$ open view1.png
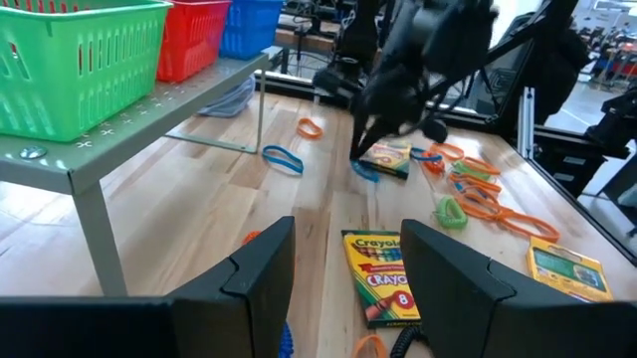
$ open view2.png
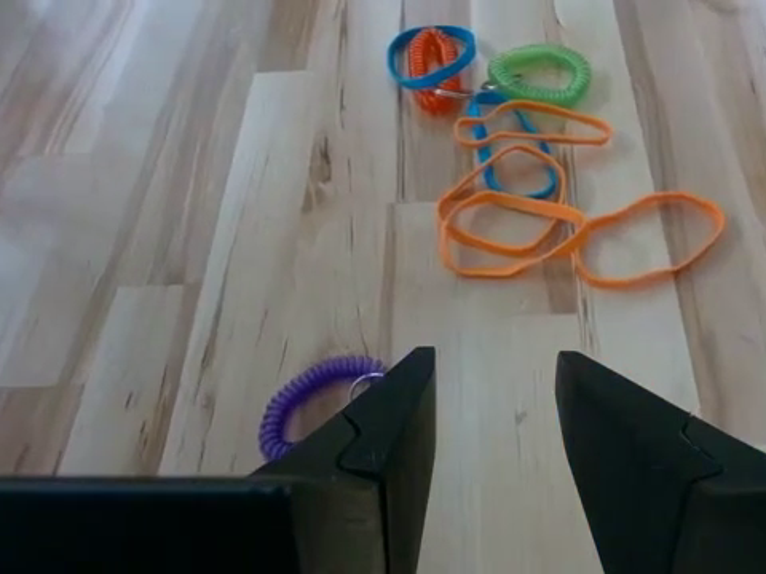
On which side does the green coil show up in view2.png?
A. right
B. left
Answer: A.
